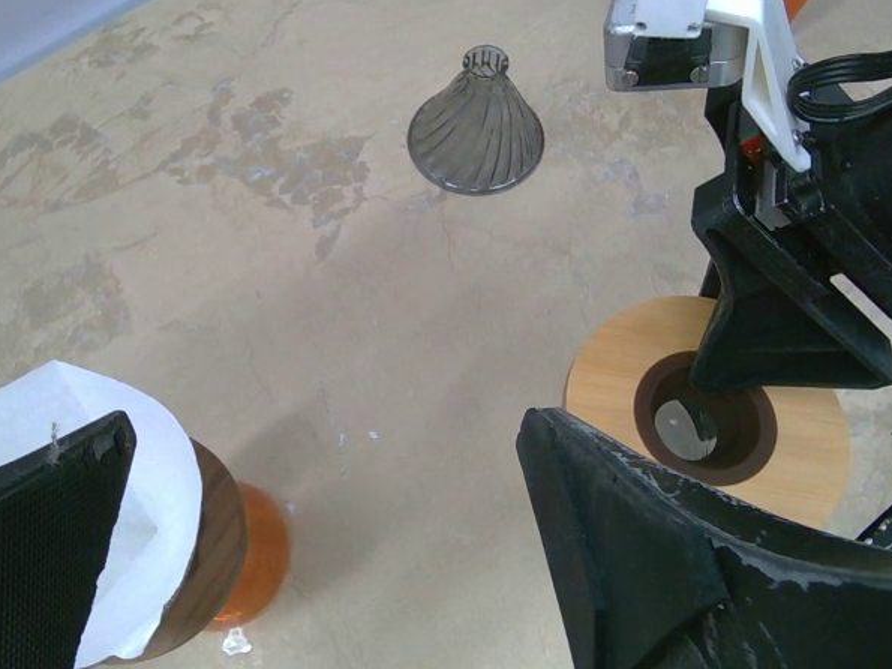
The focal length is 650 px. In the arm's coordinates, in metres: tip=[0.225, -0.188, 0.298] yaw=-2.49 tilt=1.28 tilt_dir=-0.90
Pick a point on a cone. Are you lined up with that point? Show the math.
Cone: pixel (475, 135)
Going straight down, the gripper lands at: (393, 551)
Offset right in the picture ≈ 0.070 m
Offset up in the picture ≈ 0.301 m
Picture right, in the arm's axes = (cos(yaw), sin(yaw)) = (cos(-2.49), sin(-2.49)) = (-0.795, -0.606)
Picture up, in the arm's axes = (-sin(yaw), cos(yaw)) = (0.606, -0.795)
Move = offset right * picture right + offset up * picture up = 0.070 * (-0.795, -0.606) + 0.301 * (0.606, -0.795) = (0.127, -0.282) m
New position = tip + move = (0.225, -0.188) + (0.127, -0.282) = (0.352, -0.470) m
Length of the move = sqrt(0.127^2 + (-0.282)^2) = 0.309 m
Lined up (within 0.02 m)? 0.309 >= 0.02, so no
